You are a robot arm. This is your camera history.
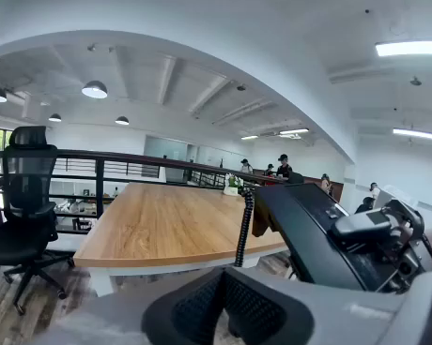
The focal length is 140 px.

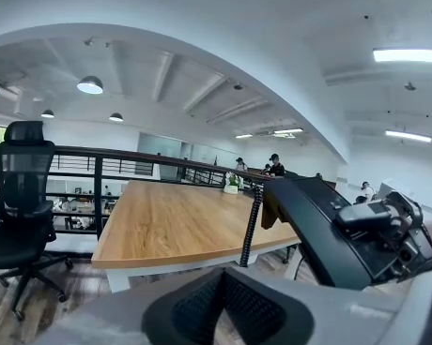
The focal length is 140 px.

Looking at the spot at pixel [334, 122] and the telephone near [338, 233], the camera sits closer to the telephone near [338, 233].
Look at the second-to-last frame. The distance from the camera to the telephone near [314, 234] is 0.14 meters.
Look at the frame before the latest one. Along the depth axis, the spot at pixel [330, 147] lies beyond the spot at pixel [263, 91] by 2.39 meters.
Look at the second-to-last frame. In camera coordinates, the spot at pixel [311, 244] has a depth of 0.13 meters.
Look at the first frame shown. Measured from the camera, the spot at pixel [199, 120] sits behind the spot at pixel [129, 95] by 1.62 meters.
